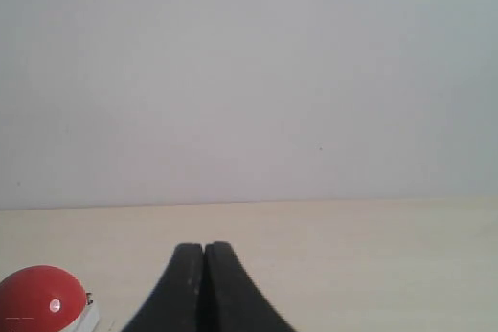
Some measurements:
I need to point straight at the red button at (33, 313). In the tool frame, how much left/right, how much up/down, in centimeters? Left: 13.7 cm; down: 19.7 cm.
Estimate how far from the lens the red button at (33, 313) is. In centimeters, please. 39.8 cm.
